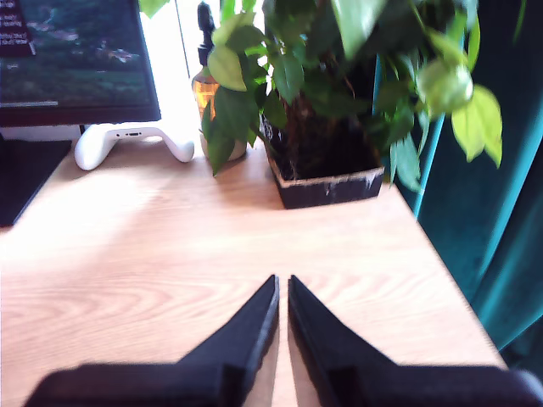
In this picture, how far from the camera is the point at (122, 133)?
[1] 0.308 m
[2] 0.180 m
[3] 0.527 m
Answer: [3] 0.527 m
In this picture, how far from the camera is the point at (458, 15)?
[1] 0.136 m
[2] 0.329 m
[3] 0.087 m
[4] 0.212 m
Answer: [2] 0.329 m
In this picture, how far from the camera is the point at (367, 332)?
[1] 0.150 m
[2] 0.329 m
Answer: [2] 0.329 m
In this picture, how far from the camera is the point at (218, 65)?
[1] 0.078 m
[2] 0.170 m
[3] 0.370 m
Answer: [3] 0.370 m
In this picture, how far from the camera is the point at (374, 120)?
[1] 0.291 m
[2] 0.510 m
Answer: [2] 0.510 m
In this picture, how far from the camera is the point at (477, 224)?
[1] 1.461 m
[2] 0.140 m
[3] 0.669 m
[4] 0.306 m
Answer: [3] 0.669 m
